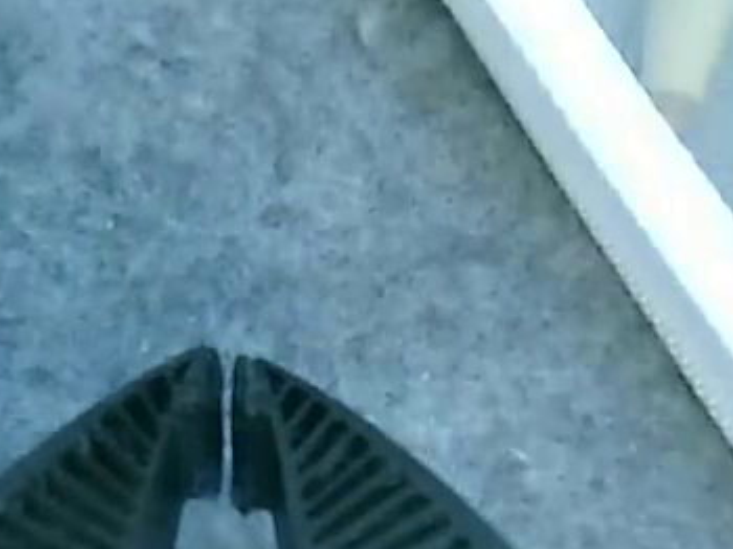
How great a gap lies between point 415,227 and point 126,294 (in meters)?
0.044

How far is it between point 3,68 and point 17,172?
17mm

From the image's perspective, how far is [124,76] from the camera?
0.140m

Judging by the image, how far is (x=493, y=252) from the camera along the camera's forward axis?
14.3cm

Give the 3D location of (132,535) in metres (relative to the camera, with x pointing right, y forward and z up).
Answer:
(-0.023, 0.095, -0.026)

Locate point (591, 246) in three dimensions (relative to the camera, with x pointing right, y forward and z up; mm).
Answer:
(33, 144, 4)

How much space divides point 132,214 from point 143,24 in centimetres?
3.0

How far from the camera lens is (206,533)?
138mm

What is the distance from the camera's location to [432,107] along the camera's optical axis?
0.144 m

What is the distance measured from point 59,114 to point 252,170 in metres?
0.031

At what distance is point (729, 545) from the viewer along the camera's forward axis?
0.468 ft

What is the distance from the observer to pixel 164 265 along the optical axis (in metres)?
0.140

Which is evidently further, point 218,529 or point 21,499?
point 218,529

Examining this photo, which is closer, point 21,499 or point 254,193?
point 21,499

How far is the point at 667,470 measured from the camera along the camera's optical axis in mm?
143

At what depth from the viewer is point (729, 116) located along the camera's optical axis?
0.481ft

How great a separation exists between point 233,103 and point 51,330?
4.3 cm

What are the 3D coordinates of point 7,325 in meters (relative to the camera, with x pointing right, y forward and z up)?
(-0.053, 0.137, -0.008)

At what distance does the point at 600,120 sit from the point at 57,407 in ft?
0.283

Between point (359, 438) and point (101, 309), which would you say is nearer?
point (359, 438)

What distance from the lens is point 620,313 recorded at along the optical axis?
0.472 ft
